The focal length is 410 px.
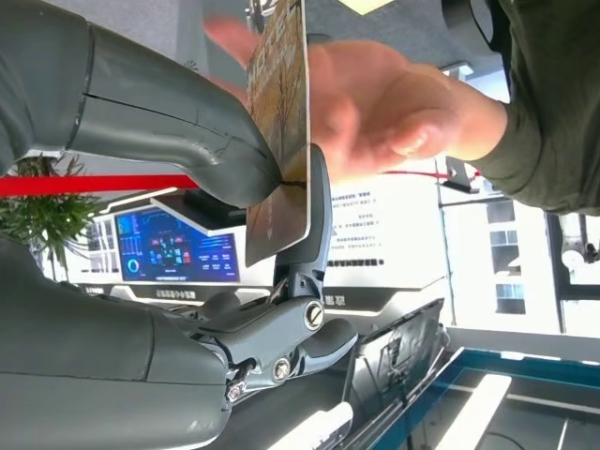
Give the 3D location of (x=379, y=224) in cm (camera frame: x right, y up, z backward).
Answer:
(105.6, 0.4, -555.2)

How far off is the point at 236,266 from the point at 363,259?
2.199 metres

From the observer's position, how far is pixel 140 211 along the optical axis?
23.850 ft

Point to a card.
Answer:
[279, 131]

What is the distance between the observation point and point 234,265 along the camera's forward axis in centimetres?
671.5

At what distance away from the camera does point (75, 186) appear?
3.605ft

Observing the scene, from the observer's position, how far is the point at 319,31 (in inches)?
90.60

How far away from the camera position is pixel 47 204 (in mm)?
2426

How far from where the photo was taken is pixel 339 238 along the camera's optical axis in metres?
5.860

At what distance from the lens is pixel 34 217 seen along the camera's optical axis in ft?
7.763

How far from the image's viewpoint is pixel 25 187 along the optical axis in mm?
998

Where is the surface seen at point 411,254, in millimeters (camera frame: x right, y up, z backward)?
(1426, -385, -5343)
